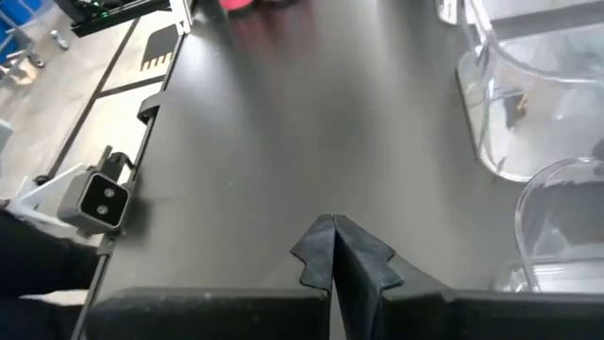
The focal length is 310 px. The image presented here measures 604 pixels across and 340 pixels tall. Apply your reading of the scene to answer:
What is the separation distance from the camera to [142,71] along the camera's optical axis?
6.767ft

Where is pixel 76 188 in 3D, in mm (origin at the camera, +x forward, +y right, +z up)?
(269, -201, -15)

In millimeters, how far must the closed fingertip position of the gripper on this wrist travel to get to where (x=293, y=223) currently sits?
136

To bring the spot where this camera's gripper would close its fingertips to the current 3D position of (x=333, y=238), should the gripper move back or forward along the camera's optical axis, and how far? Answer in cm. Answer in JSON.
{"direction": "back", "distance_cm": 2.4}

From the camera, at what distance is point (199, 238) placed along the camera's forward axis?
260 millimetres

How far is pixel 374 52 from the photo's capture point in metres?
0.321

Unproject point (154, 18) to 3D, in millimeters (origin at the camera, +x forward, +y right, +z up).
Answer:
(2542, -1247, 1287)

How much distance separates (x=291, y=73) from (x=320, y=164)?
5.19 inches

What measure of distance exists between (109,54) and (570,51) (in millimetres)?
2919

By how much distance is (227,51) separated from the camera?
403mm

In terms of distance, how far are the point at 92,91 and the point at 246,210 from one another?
244.1cm

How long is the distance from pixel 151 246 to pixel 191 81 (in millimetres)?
217

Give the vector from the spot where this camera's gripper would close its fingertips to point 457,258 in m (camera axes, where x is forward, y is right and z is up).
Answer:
(0.086, 0.088, -0.037)

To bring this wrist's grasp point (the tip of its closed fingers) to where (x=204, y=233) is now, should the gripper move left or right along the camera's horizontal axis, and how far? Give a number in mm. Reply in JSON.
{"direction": "left", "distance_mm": 95}

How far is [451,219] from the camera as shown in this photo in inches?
8.22

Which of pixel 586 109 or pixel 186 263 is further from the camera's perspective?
pixel 186 263

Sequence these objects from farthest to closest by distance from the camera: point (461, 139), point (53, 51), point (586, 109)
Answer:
1. point (53, 51)
2. point (461, 139)
3. point (586, 109)

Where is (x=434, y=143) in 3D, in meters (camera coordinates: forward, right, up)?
(0.243, 0.105, 0.023)

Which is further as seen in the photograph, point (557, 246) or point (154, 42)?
point (154, 42)

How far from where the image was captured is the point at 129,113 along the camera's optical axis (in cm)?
181.4

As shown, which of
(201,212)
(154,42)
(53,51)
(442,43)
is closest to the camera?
(201,212)

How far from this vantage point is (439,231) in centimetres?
20.7

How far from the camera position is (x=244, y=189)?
0.274 meters

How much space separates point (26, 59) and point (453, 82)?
3779 millimetres

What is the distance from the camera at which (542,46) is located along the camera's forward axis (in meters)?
0.262

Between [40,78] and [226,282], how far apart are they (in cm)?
334.9

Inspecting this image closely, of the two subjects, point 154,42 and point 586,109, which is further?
point 154,42
